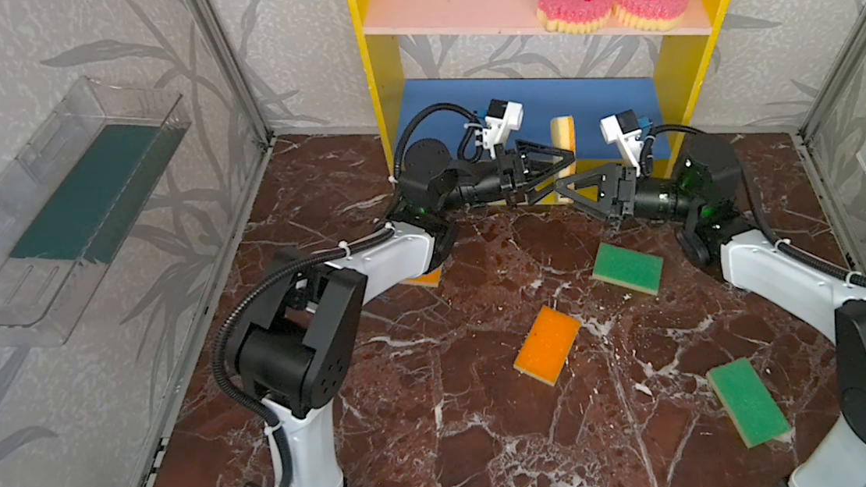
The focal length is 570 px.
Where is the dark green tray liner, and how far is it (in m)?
(111, 184), 0.661 m
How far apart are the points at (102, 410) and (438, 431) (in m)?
0.468
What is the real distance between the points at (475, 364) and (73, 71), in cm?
69.2
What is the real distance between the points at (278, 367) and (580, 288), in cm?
59.4
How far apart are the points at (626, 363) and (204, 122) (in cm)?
86.9
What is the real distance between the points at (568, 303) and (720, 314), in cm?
25.6
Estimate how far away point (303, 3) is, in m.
1.040
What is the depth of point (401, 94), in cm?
111.5
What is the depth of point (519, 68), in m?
1.162
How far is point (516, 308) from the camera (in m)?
0.971
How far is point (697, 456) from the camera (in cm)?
82.7
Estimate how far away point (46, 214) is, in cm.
69.1
